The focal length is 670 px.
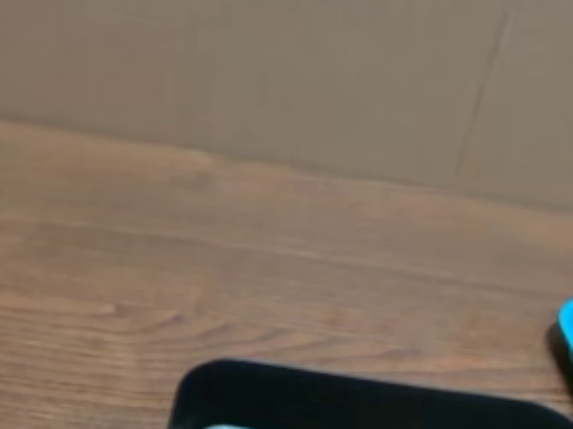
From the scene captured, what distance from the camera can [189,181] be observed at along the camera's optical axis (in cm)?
56.0

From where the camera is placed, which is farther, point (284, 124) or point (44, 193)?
point (284, 124)

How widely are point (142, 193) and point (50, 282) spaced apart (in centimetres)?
13.8

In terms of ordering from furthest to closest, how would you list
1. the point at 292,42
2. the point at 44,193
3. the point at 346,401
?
the point at 292,42
the point at 44,193
the point at 346,401

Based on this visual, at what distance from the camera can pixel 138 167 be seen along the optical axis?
22.39 inches

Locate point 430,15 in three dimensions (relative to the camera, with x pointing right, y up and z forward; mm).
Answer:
(121, 167, 570)

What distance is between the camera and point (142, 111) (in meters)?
0.614

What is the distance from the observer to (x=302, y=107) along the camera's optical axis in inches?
23.93

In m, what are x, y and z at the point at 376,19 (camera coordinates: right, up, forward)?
(0.076, 0.164, 0.572)

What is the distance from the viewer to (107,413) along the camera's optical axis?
31.9 centimetres

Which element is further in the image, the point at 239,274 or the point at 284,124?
the point at 284,124

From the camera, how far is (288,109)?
1.999 feet

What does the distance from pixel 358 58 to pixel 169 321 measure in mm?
308

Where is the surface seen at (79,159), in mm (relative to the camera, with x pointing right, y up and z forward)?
(-174, 46, 567)

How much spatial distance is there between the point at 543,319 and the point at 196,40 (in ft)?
1.190

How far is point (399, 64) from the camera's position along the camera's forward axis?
0.588 meters

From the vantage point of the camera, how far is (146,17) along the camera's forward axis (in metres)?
0.579

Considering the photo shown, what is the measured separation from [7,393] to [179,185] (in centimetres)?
26.2

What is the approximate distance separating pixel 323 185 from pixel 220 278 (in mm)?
184

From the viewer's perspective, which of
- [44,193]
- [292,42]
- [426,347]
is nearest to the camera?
[426,347]

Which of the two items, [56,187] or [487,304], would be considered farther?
[56,187]

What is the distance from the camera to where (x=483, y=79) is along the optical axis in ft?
1.936

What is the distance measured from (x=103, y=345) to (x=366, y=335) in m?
0.157
